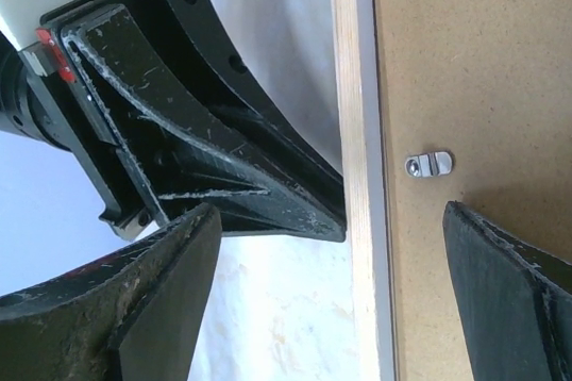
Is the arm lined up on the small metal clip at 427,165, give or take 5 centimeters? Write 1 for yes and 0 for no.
1
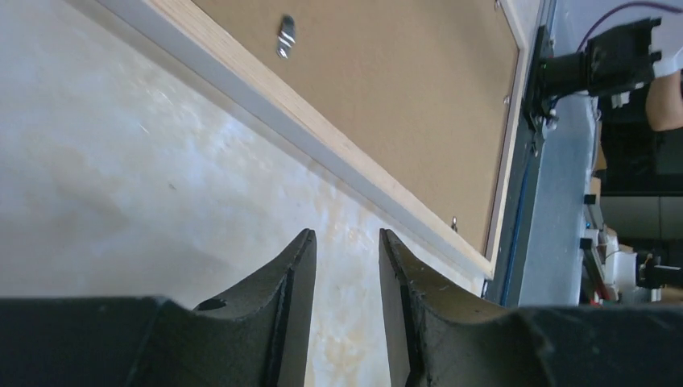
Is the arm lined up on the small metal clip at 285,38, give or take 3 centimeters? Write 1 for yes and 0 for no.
0
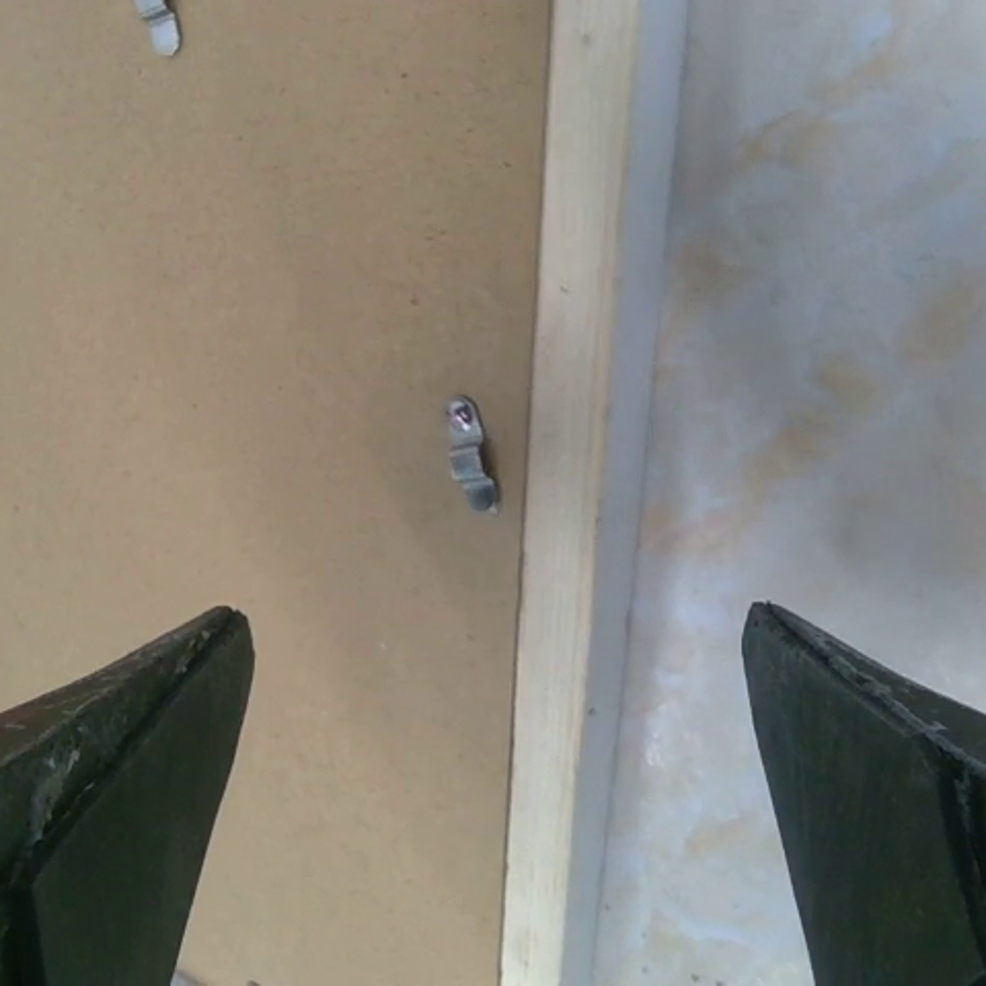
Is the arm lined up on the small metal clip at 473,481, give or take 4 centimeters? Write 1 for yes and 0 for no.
1
